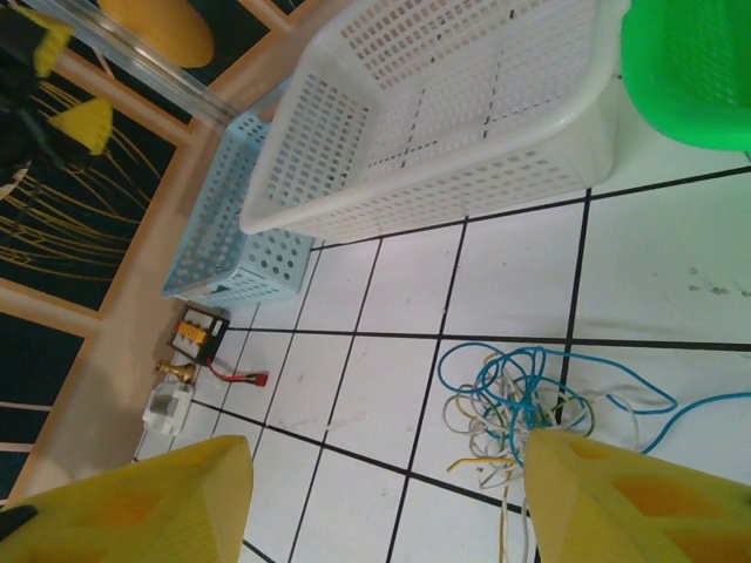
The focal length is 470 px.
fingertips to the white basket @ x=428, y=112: 5.2cm to the right, then 2.1cm up, then 44.0cm forward
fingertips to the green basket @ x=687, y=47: 15.0cm to the right, then 7.7cm up, then 18.6cm forward
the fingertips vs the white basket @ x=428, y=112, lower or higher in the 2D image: lower
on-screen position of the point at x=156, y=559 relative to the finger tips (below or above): below
